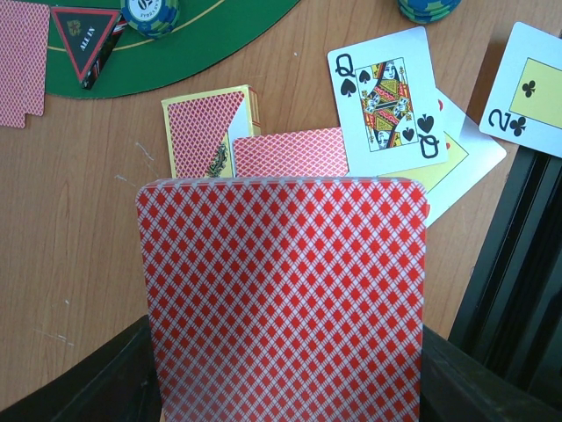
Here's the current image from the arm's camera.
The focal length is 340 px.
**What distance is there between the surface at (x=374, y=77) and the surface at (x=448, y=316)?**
17.0 cm

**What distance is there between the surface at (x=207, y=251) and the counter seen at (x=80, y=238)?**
27.2 cm

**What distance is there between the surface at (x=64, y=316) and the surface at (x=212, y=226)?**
31.3 cm

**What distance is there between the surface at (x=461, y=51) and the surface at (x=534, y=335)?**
19.4 cm

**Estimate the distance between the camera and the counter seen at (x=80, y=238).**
29.8 cm

